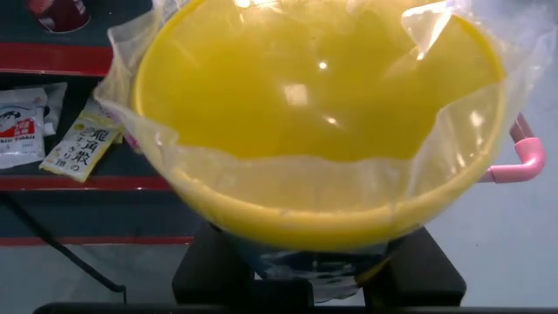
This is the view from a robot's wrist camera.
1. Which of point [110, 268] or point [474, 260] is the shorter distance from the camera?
Point [110, 268].
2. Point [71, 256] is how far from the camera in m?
1.07 meters.
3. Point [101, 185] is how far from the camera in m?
0.74 meters.
